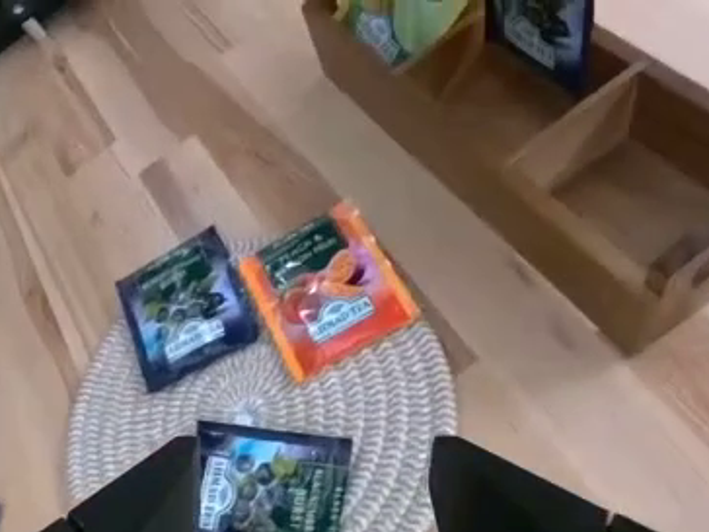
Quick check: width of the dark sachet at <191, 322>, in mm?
roughly 62 mm
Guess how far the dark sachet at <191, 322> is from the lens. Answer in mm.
roughly 327 mm
